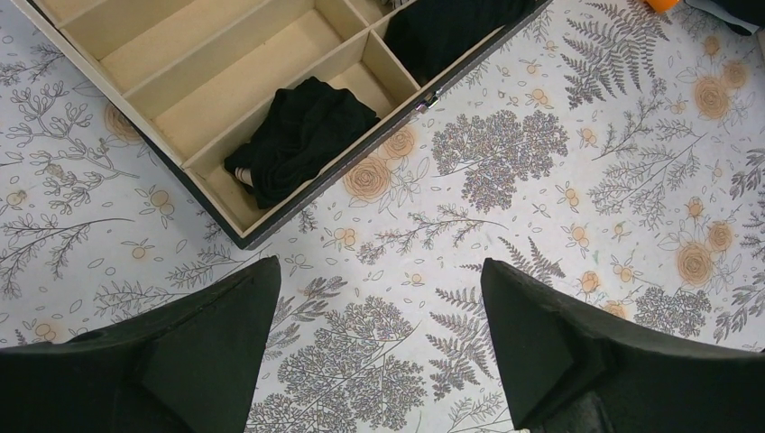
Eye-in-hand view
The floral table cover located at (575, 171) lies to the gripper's right.
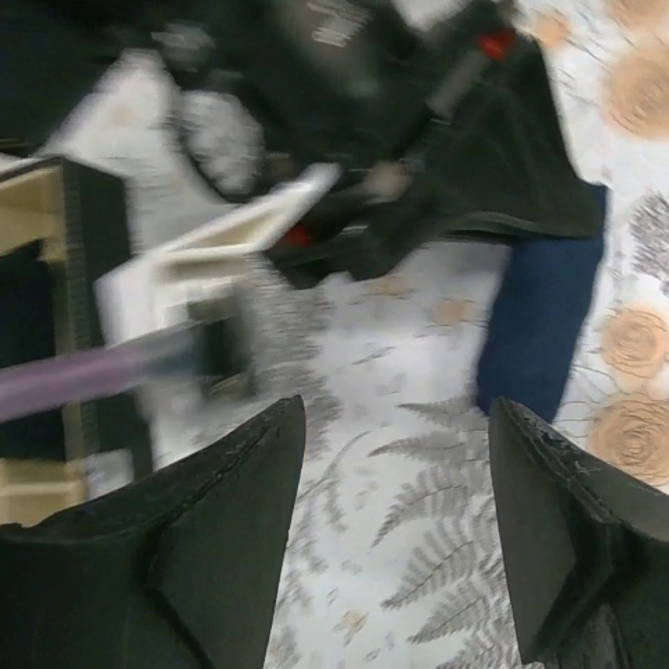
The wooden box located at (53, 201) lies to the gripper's left.
